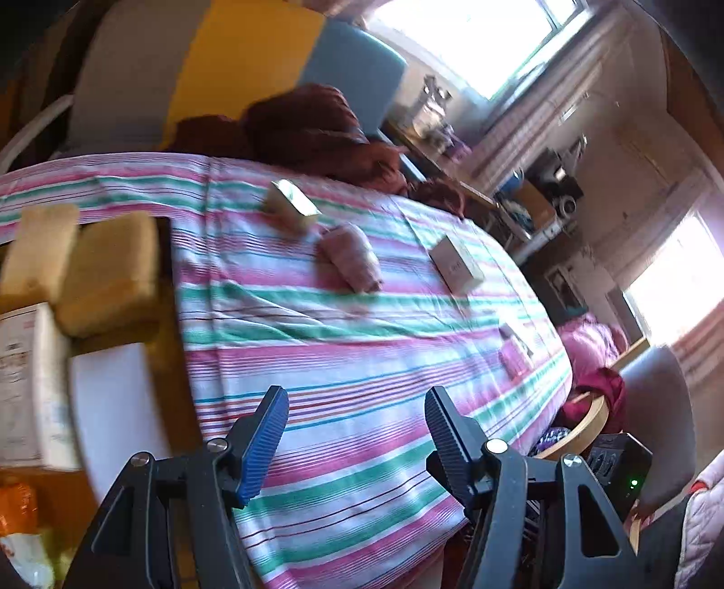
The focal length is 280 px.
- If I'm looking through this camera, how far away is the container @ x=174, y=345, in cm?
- 16.1 centimeters.
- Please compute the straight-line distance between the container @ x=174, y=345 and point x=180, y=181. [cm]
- 23.6 centimeters.
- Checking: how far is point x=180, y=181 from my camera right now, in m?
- 0.267 meters.
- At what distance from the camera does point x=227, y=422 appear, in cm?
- 17.0 centimeters.
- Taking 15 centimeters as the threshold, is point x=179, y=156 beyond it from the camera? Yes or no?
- Yes.
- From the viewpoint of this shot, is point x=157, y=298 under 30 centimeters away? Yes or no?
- Yes.
